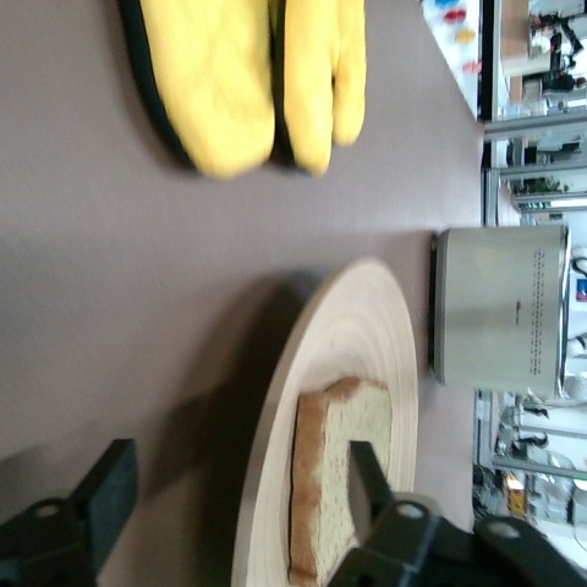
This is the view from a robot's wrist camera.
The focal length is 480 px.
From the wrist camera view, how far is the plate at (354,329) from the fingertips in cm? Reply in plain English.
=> 18.0 centimetres away.
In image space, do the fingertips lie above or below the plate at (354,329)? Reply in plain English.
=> In the 2D image, the fingertips are below the plate at (354,329).
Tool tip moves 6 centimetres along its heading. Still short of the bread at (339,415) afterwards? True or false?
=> True
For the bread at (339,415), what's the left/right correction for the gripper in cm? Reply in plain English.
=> That's 5.1 centimetres to the right.
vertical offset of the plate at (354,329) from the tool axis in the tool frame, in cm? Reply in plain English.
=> Move the gripper 2.7 centimetres up.
